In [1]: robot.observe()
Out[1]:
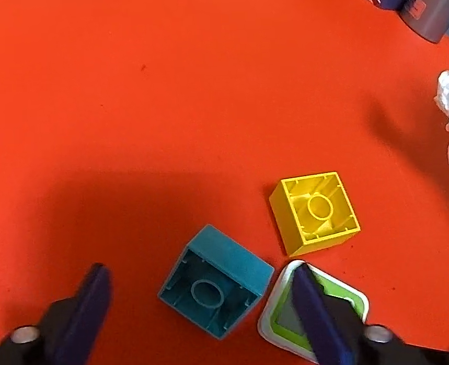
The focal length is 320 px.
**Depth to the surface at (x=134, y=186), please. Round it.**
15 cm.

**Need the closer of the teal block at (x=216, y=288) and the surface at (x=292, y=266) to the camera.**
The teal block at (x=216, y=288).

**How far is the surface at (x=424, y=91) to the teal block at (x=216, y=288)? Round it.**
27 cm.

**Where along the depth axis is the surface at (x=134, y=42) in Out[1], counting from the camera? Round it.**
21 cm.

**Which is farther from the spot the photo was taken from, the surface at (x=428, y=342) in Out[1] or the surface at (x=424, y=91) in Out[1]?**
The surface at (x=424, y=91) in Out[1].

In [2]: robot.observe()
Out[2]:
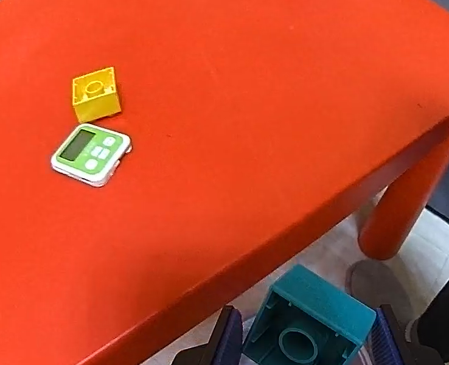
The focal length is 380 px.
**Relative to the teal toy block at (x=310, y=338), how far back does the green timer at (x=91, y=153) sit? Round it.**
13 cm.

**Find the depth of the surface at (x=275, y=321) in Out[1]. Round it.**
13 cm.

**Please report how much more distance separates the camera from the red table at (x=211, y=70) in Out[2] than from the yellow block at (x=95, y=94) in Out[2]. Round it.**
4 cm.

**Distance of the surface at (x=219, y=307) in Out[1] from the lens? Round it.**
11 cm.

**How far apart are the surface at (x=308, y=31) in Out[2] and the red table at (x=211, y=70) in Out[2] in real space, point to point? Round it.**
11 cm.

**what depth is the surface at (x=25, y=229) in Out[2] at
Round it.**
21 cm.

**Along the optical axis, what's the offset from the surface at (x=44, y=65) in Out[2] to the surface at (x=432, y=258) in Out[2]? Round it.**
36 cm.

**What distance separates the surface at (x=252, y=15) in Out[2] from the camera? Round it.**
34 cm.

